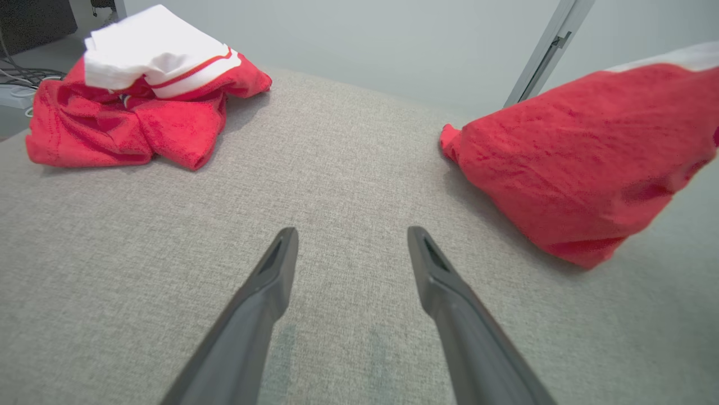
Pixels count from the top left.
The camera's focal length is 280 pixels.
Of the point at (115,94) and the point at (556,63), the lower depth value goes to the point at (115,94).
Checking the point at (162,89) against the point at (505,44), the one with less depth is the point at (162,89).
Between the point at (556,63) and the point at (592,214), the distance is 65.3 cm.
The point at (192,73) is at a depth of 19.4 cm.
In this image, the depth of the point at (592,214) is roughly 16.6 cm.
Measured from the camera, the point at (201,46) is 20.6 cm away.
